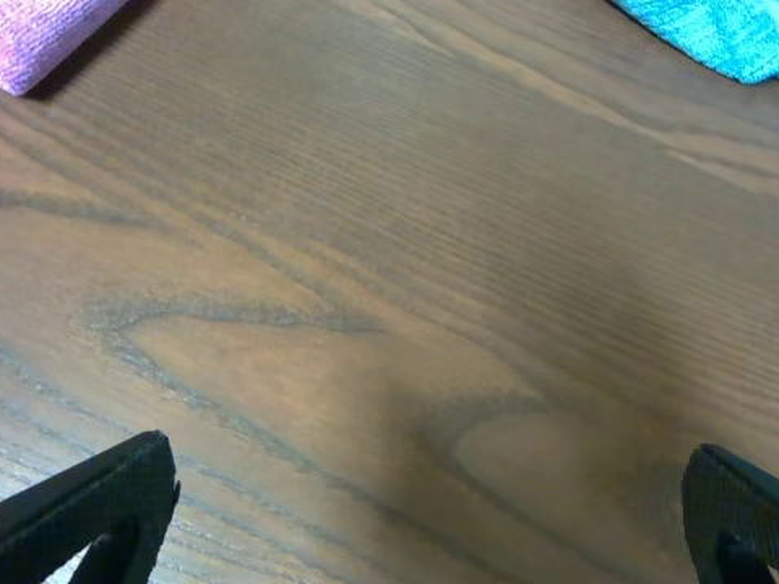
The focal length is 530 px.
tool tip to the cloth @ column 5, row 39:
275 mm.
